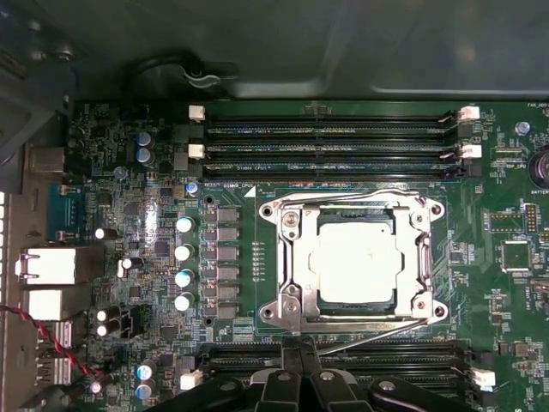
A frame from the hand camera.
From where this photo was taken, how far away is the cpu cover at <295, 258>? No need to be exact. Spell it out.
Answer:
eighteen centimetres
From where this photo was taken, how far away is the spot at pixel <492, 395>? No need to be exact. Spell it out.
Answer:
sixteen centimetres
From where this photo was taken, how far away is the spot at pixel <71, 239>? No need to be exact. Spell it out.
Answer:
eighteen centimetres
